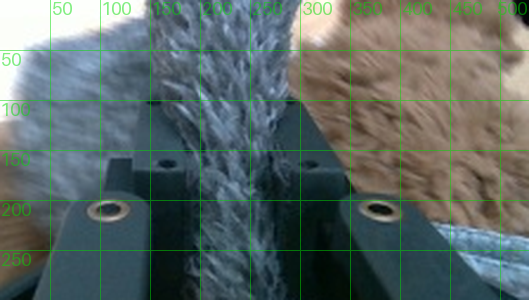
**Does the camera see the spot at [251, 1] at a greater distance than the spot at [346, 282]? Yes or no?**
Yes.

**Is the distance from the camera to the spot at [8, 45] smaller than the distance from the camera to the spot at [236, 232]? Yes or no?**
No.

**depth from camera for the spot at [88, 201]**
The depth at the spot at [88, 201] is 7.5 cm.

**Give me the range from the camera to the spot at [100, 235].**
Relative to the camera, the spot at [100, 235] sits at a depth of 6.8 cm.

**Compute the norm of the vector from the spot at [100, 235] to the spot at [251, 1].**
The distance from the spot at [100, 235] to the spot at [251, 1] is 5.4 cm.

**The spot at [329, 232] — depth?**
The distance from the camera to the spot at [329, 232] comes out to 8.4 cm.

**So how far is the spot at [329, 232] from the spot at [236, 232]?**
In the real scene, the spot at [329, 232] and the spot at [236, 232] are separated by 1.5 cm, point to point.

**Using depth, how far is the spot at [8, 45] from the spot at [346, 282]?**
The spot at [346, 282] lies at a distance from the spot at [8, 45] of about 28.9 cm.

